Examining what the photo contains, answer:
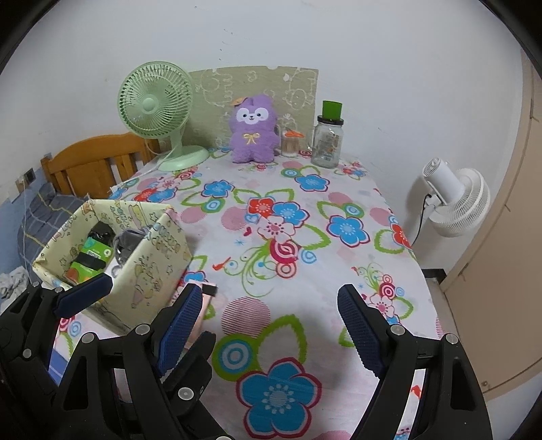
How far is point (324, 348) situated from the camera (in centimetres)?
20.0

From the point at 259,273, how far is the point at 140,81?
50.8 cm

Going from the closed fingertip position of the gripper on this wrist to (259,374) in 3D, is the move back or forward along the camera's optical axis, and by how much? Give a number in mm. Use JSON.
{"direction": "forward", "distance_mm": 49}

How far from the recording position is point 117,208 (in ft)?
0.802

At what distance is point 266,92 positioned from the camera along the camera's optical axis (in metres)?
0.541

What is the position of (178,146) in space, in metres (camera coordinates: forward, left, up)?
(0.547, 0.273, 0.256)

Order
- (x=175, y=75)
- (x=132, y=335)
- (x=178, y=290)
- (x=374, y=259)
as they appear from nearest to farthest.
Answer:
(x=132, y=335)
(x=178, y=290)
(x=374, y=259)
(x=175, y=75)

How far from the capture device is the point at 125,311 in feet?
0.508

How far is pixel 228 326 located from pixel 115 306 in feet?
0.422

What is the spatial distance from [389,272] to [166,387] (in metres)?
0.312

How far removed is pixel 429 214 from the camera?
59.0cm

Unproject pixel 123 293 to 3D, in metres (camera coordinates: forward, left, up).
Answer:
(0.154, 0.136, -0.058)

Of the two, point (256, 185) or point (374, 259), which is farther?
point (256, 185)

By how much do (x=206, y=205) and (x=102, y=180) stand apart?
2.470ft

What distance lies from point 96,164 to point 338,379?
109.2 centimetres

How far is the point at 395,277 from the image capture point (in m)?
0.270

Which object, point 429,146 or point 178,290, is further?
point 429,146

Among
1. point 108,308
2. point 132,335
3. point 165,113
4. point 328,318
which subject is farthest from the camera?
point 165,113

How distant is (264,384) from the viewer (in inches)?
6.70

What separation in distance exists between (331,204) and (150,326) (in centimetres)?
39.1

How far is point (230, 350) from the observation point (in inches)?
7.81

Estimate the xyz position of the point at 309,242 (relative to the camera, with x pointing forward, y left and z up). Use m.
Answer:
(0.327, -0.063, -0.016)

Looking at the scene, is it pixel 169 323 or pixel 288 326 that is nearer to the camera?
pixel 169 323

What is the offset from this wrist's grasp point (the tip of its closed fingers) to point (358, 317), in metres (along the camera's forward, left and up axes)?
(-0.044, -0.041, -0.004)

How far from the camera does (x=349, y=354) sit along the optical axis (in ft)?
0.630

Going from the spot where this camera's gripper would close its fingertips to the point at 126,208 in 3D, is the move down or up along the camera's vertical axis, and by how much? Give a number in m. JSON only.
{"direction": "up", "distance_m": 0.070}

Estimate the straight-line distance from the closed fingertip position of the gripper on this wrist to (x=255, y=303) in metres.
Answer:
0.128
